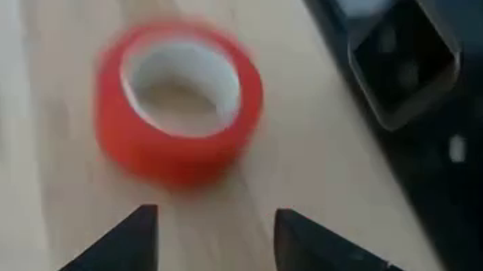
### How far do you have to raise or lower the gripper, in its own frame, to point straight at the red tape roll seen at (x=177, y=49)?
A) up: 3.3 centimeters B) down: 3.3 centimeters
A

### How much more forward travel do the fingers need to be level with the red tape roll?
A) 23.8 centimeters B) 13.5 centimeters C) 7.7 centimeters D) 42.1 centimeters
C

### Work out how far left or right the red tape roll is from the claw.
Left: 1.0 centimeters.

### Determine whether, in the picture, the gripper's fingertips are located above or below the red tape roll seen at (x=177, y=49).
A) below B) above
A

